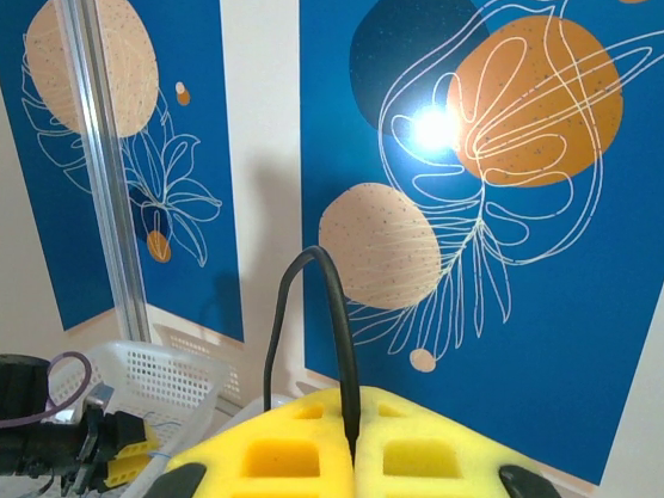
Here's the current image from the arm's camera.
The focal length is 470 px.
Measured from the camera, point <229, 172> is 68 centimeters away.
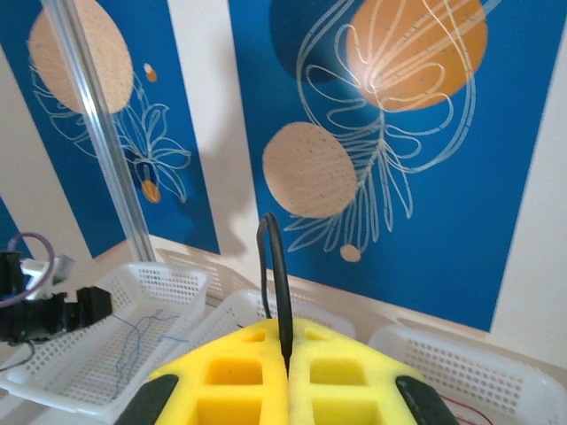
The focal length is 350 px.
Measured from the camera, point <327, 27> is 46 centimeters away.
